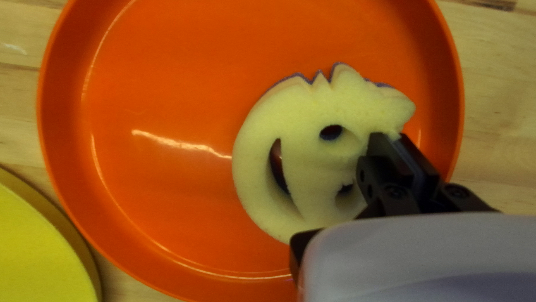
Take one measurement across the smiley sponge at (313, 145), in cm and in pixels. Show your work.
Real size ≈ 10.6 cm
Endpoints: (269, 234), (353, 68)
Size in pixels = √((353 − 269)² + (234 − 68)²) = 186 px
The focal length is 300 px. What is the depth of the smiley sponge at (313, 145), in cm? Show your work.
Depth = focal length × real size / size in pixels = 300 × 10.6 / 186 = 17.1 cm
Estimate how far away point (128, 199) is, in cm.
21.5
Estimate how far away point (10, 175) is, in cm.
20.5
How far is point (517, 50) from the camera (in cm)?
17.8
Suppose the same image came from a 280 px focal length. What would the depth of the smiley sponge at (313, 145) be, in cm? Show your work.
Depth = focal length × real size / size in pixels = 280 × 10.6 / 186 = 16.0 cm
